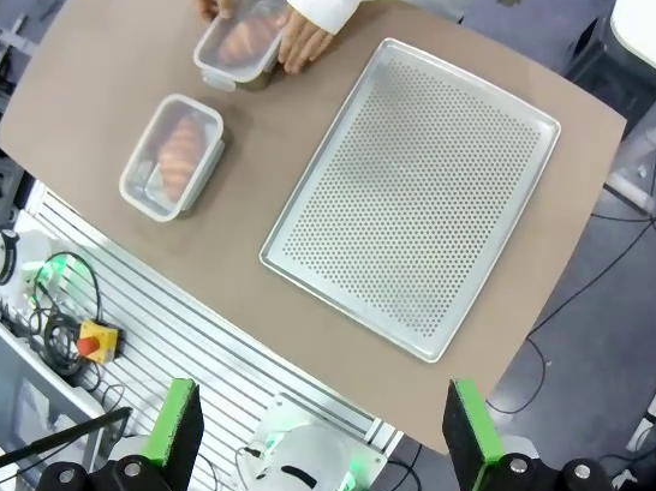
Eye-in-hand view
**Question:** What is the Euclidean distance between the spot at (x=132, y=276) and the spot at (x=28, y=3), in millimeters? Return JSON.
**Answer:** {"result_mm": 2528}

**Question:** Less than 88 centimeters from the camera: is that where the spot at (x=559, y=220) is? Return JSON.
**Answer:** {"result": true}

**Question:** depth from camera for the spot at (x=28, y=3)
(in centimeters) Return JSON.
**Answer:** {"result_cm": 202.3}

